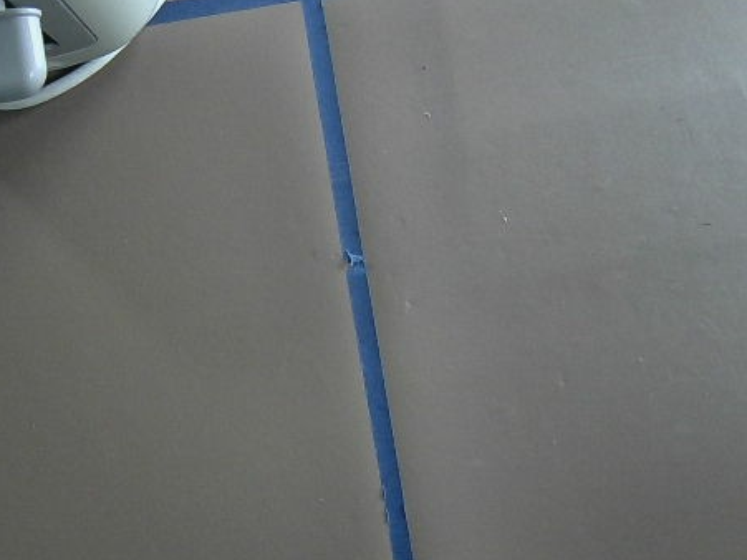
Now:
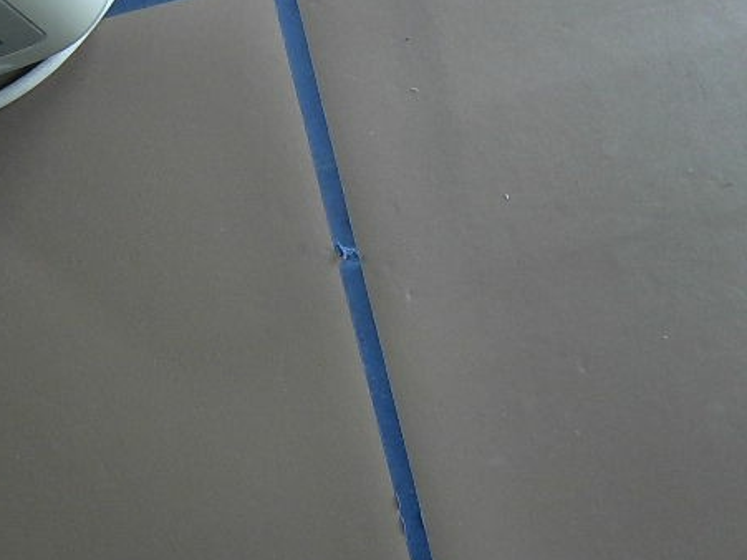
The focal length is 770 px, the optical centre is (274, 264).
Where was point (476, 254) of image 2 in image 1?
[472, 270]
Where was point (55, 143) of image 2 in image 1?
[92, 138]
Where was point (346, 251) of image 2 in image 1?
[354, 258]
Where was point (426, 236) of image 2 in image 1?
[428, 250]
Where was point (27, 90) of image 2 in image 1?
[71, 86]
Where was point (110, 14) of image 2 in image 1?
[152, 23]
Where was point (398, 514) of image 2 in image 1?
[383, 505]
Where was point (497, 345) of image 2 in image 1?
[486, 355]
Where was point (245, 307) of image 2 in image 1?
[256, 303]
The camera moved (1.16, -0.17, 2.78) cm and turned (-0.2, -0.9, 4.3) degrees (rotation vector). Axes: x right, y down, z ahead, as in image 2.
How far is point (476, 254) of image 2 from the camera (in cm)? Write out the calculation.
Same point in image 1: (472, 270)
Lens distortion: small
Without the rotation = (472, 270) rotated by (0.2, 0.9, -4.3) degrees = (485, 252)
Shift in x = 485 - 476 = 9 px, too small to triangulate
Depth by eye ≈ 35.3 cm
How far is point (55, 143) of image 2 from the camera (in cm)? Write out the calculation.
Same point in image 1: (92, 138)
Lens distortion: small
Without the rotation = (92, 138) rotated by (0.2, 0.9, -4.3) degrees = (96, 149)
Shift in x = 96 - 55 = 41 px
Pixels from centre = 96 - 274 = -178 px
Depth = (focal length × move right - pixels from centre × move ahead) / shift = (770 × 1.16 - (-178) × 2.78) / 41 = (893.2 - (-494.84)) / 41 = 1388.04 / 41 = 33.9 cm
